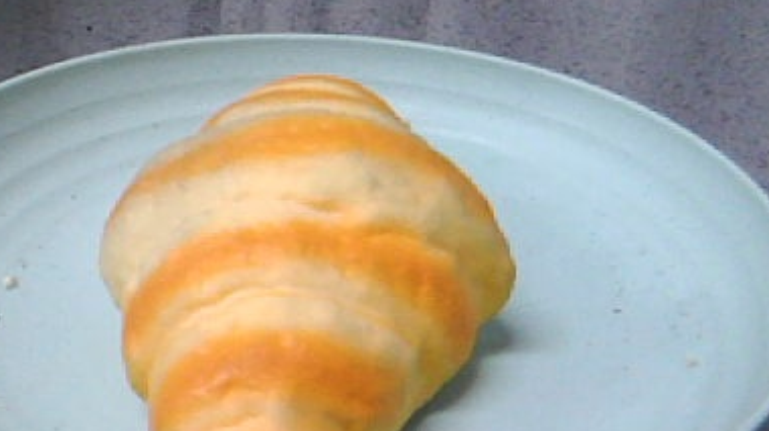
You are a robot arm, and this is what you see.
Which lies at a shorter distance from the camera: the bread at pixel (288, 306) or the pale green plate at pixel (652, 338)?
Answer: Closer: the bread
